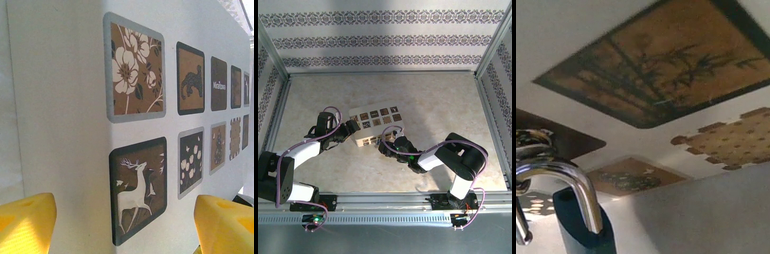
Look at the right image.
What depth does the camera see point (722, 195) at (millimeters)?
approximately 101 mm

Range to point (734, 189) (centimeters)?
approximately 9.9 cm

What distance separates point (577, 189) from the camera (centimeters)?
approximately 7.5 cm

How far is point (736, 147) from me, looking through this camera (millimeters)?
approximately 86 mm

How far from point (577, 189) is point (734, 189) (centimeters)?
approximately 4.4 cm

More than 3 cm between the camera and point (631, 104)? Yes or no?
yes

